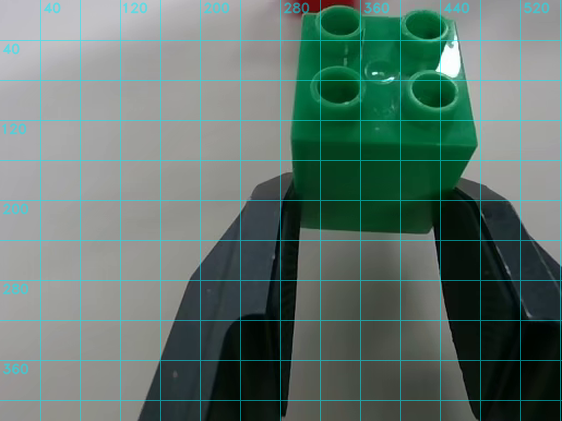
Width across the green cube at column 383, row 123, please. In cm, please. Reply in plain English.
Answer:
Probably around 3.3 centimetres.
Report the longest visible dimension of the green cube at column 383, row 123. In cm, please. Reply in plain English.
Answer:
Probably 4.7 centimetres.
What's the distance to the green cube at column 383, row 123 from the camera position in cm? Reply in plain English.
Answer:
The camera is 7.8 centimetres from the green cube at column 383, row 123.
